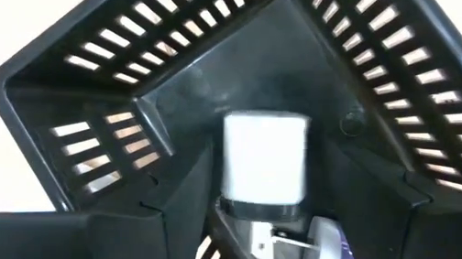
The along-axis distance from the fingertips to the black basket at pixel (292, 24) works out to three centimetres.
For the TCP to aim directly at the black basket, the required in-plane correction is one centimetre to the right and four centimetres up.
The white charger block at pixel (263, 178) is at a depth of ten centimetres.
